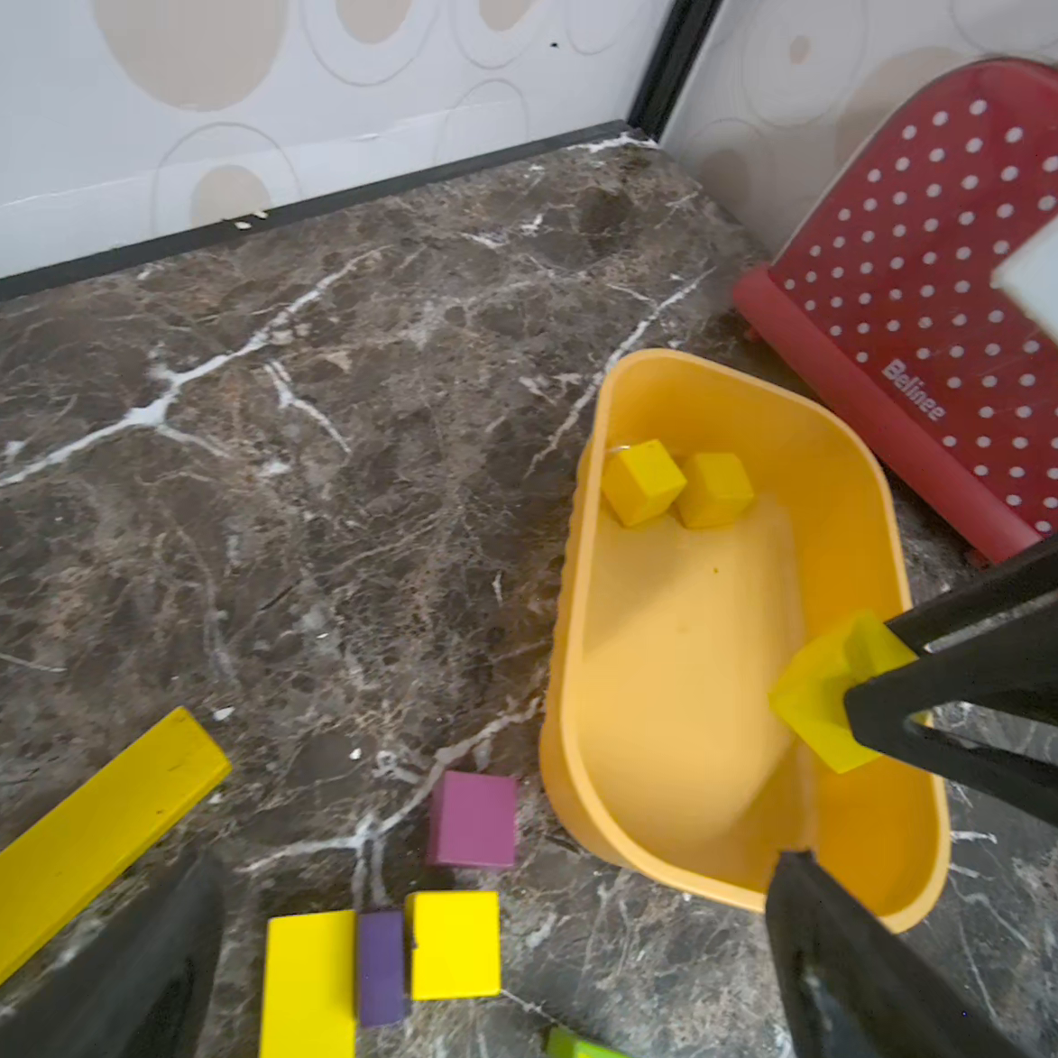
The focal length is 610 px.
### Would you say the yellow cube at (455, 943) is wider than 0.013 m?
Yes

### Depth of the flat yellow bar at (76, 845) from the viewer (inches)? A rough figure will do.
The depth is 8 in.

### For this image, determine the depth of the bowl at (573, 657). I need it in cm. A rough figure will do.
Close to 23 cm.

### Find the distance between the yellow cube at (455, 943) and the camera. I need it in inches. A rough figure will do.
Somewhere near 8 in.

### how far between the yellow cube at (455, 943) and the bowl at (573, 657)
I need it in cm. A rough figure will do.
It comes to 10 cm.

